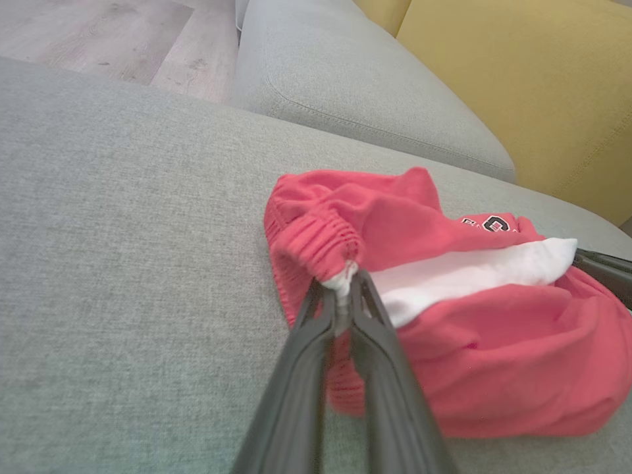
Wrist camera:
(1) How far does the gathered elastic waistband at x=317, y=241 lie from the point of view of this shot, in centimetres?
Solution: 9.6 centimetres
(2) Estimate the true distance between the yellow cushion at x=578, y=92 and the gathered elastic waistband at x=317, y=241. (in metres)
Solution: 0.789 metres
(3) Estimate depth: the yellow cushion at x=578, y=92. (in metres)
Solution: 0.604 metres
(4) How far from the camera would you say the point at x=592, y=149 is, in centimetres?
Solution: 57.7 centimetres
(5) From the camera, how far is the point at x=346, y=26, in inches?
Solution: 35.1 inches
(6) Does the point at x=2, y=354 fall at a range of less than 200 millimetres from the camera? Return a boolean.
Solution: True
